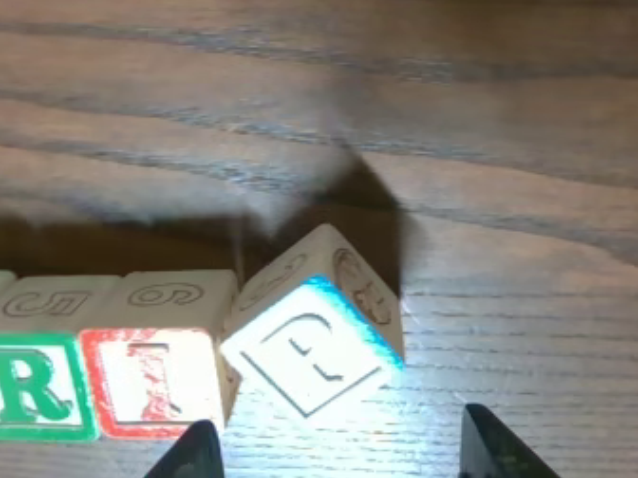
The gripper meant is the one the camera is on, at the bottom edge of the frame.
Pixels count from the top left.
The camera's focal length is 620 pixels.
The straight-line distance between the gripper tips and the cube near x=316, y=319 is 39 millimeters.
